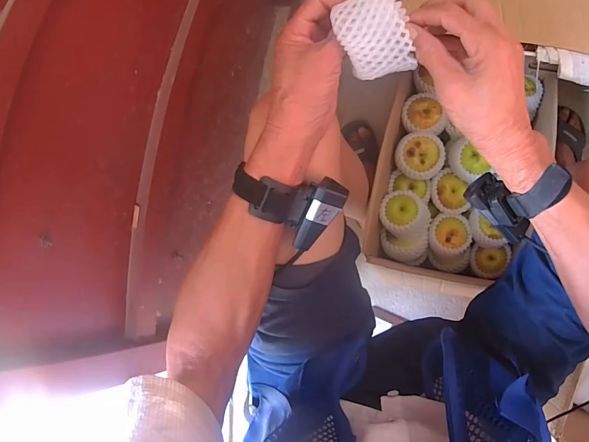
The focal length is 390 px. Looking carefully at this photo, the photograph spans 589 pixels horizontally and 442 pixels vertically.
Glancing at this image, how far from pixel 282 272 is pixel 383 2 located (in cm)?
27.3

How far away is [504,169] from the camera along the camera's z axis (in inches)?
10.71

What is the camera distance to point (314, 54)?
29.3 cm

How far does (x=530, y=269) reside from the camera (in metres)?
0.363

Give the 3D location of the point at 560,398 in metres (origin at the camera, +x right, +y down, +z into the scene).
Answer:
(0.423, 0.302, 0.472)

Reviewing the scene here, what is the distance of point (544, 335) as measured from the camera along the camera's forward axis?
0.329 metres

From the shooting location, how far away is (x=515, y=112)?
247 mm

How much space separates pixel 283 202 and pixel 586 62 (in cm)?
41.3

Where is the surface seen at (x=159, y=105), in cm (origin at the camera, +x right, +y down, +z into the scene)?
(-22.2, -17.9, 57.2)

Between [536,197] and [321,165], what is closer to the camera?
[536,197]

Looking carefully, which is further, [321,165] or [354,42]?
[321,165]

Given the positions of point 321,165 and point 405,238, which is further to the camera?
point 405,238

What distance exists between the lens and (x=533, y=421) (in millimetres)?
265

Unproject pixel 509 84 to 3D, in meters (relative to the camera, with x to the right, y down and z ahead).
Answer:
(0.155, -0.102, 0.239)

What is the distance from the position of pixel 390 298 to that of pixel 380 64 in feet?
1.995

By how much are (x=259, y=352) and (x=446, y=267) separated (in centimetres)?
40.8

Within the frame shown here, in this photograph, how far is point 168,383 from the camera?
0.931 ft

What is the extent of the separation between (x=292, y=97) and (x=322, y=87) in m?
0.026

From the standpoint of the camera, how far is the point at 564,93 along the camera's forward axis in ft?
2.359

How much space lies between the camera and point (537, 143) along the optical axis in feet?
0.853

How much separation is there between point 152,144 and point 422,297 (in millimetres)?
613

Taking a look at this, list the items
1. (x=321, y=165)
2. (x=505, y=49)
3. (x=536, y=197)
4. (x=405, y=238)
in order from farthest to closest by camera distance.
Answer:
(x=405, y=238)
(x=321, y=165)
(x=536, y=197)
(x=505, y=49)

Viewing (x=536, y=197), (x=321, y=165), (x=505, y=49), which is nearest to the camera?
(x=505, y=49)
